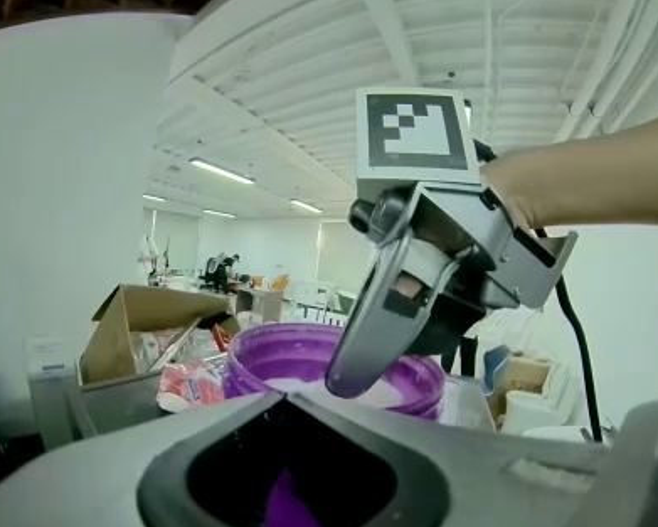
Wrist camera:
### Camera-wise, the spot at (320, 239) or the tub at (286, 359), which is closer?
The tub at (286, 359)

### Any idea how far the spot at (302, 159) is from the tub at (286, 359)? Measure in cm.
344 centimeters

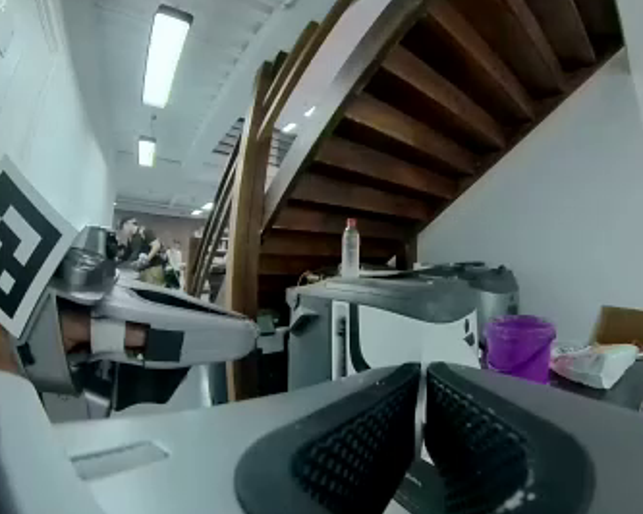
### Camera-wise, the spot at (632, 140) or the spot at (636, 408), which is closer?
The spot at (636, 408)

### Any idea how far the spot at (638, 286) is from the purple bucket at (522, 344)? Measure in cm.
137 centimeters

